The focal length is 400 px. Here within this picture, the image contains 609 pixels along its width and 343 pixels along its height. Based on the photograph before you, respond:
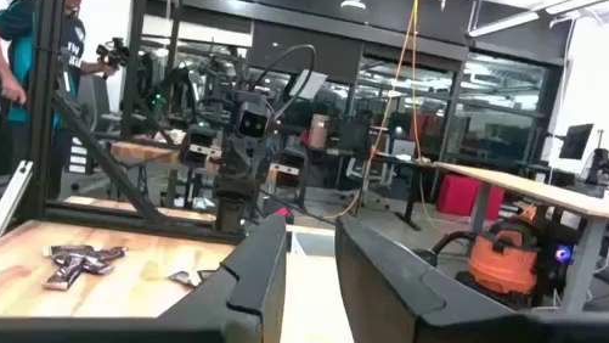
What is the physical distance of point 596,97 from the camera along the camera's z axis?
4.250m

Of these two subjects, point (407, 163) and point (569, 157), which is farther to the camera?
point (407, 163)

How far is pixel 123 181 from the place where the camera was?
708 millimetres

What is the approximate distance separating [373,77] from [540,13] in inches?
78.51

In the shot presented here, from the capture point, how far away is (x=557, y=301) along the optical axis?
276.5cm

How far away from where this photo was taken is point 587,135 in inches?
140.23

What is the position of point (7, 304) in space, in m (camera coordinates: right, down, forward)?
(-0.338, 0.152, 0.429)

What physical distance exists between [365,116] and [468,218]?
174.4cm

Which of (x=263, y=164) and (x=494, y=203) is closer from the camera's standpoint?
(x=263, y=164)

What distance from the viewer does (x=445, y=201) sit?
4880 millimetres

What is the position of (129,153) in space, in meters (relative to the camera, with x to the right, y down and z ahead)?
(-0.746, -0.075, 1.644)

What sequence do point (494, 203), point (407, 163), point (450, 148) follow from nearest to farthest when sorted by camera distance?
point (494, 203), point (407, 163), point (450, 148)

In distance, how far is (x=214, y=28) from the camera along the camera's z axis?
4578 millimetres

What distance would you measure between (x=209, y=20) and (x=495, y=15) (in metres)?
3.436

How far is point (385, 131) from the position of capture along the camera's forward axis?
4.908 m

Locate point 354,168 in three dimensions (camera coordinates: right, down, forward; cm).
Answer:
(59.5, -3.8, 484.9)

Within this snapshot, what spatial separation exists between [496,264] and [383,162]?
2193 mm

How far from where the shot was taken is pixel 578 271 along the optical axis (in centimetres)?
257.1

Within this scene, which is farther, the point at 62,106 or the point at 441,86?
the point at 441,86

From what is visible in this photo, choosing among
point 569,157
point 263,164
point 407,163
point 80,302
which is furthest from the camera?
point 407,163

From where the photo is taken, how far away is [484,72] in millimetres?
4936

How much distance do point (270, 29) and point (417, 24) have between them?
1.773 meters

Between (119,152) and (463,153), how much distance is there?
171.40 inches
